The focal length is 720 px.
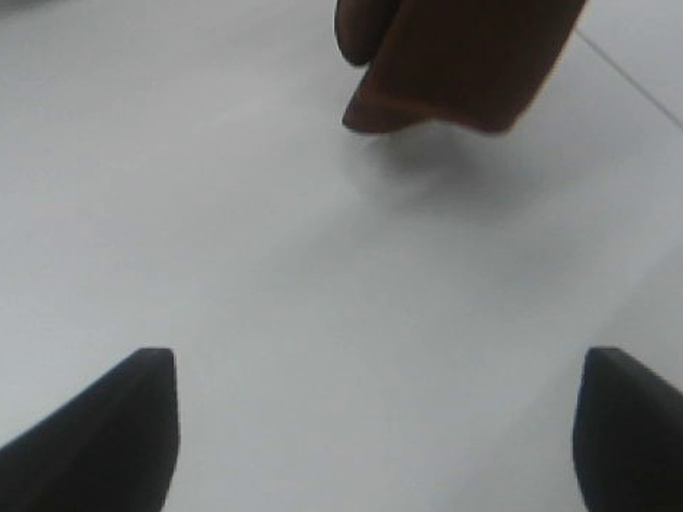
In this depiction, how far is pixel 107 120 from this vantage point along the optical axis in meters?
0.43

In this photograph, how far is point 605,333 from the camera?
434 millimetres

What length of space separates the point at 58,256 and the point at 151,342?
6.7 centimetres

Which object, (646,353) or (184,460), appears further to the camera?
(646,353)

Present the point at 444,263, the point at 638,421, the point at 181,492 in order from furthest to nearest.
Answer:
the point at 444,263 > the point at 181,492 > the point at 638,421

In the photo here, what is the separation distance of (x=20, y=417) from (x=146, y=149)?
15.9cm

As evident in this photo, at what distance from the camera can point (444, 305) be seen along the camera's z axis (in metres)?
0.42

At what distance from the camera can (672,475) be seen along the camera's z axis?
88 millimetres

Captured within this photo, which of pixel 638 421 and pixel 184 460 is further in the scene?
pixel 184 460

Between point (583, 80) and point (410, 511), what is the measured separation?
331mm

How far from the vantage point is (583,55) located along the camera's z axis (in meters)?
0.53

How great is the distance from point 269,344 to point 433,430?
0.10m

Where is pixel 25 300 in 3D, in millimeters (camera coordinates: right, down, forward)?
(-158, 22, 376)

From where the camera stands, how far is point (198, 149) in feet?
1.42

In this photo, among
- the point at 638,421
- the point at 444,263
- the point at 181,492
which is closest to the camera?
the point at 638,421

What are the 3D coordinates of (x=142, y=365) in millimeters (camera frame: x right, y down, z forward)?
(-29, 16, 110)

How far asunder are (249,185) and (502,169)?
0.547 feet

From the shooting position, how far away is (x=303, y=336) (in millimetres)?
396

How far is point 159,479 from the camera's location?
0.373 feet

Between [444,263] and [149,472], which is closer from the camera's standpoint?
[149,472]

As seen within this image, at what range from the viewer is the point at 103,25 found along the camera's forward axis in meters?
0.46

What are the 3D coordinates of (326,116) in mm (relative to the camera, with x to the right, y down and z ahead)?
(-10, -90, 461)

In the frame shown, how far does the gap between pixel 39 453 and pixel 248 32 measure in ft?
1.40
